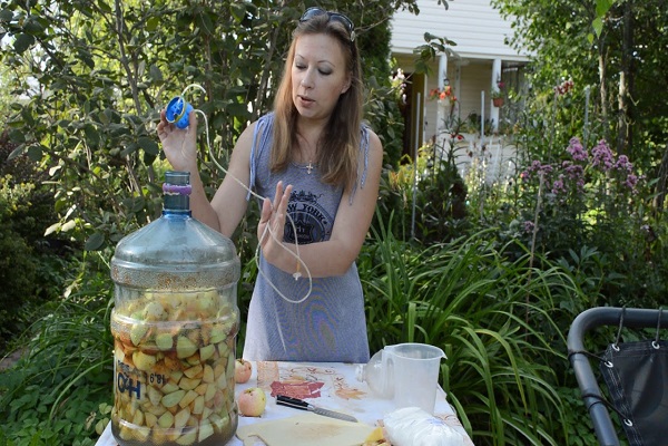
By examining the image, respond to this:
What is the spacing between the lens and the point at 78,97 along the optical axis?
3.72m

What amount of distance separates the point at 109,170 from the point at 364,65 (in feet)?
5.30

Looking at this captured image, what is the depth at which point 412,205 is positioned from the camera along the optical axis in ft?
18.9

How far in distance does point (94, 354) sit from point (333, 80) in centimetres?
193

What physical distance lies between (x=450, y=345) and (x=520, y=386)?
435mm

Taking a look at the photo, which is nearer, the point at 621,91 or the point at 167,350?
the point at 167,350

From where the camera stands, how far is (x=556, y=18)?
9000mm

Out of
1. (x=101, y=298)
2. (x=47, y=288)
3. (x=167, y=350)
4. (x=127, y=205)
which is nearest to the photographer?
(x=167, y=350)

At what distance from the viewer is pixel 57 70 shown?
368 centimetres

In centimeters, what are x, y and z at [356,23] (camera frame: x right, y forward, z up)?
(14, 460, 126)

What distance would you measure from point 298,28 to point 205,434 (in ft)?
4.23

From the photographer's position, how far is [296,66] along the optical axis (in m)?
2.18

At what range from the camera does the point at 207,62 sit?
3734mm

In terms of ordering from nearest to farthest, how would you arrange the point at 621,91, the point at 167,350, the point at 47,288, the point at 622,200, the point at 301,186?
the point at 167,350 → the point at 301,186 → the point at 622,200 → the point at 47,288 → the point at 621,91

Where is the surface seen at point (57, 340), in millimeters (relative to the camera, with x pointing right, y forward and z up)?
(-1322, 3477, -561)

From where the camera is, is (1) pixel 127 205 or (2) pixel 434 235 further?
(2) pixel 434 235

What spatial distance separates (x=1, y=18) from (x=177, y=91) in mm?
1244

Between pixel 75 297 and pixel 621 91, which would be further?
pixel 621 91

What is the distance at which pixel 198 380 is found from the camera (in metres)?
1.44

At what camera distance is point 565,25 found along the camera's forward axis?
9.10 m

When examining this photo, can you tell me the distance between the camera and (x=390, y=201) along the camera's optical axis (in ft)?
18.9

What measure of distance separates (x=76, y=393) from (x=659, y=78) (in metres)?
8.05

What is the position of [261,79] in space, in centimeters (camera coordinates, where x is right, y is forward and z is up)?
(-38, 382, 75)
